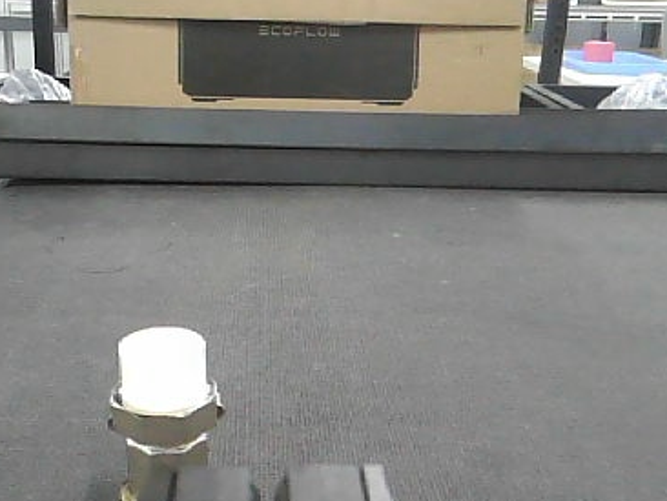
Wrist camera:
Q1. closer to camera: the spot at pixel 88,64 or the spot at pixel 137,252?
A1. the spot at pixel 137,252

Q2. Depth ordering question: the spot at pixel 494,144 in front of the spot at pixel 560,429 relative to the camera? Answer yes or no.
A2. no

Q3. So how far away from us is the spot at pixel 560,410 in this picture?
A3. 49.5cm

